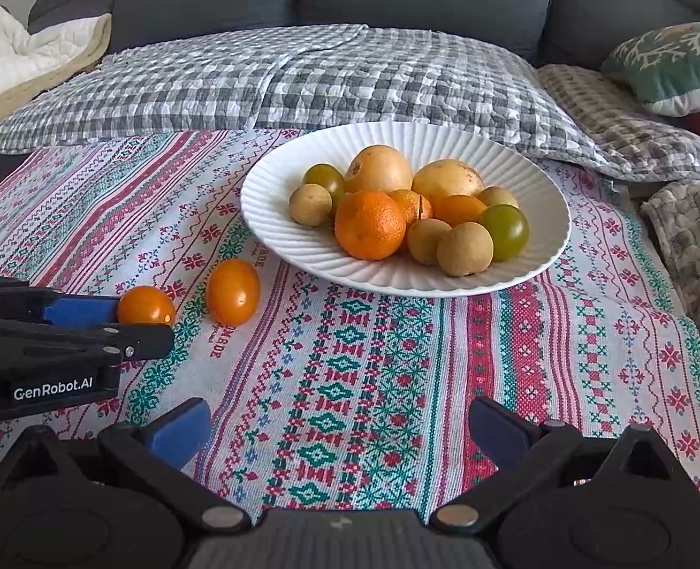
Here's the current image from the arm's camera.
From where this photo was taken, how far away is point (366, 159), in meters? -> Roughly 0.250 meters from the viewpoint.
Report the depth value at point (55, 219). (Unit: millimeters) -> 306 millimeters from the camera.
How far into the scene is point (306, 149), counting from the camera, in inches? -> Close to 11.7 inches.
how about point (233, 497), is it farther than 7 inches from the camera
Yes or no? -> No
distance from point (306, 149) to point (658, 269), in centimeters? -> approx 29.1 centimeters
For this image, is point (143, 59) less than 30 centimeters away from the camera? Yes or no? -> No
